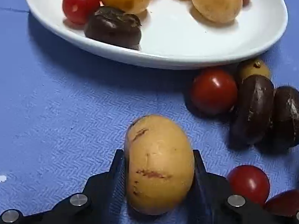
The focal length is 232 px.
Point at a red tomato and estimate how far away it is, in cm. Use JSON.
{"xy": [213, 91], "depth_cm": 13.6}
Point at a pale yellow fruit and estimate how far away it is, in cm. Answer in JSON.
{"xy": [159, 165], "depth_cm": 9.2}
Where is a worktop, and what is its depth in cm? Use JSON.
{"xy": [14, 105], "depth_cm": 13.8}
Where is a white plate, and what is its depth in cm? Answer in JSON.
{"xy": [233, 45], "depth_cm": 18.6}
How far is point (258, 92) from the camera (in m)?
0.121
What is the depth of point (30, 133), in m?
0.129
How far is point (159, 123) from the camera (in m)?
0.106
